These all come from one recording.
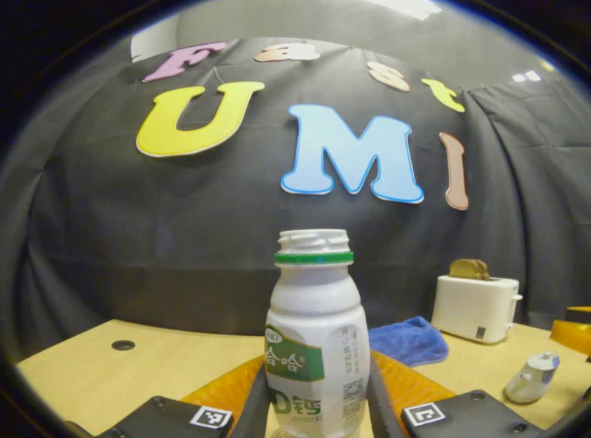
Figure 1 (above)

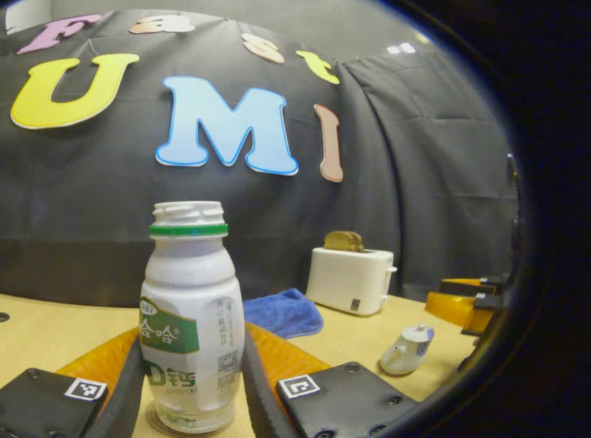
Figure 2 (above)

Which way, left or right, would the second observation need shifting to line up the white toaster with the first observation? right
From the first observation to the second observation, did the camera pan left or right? right
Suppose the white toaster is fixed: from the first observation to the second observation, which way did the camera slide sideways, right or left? right
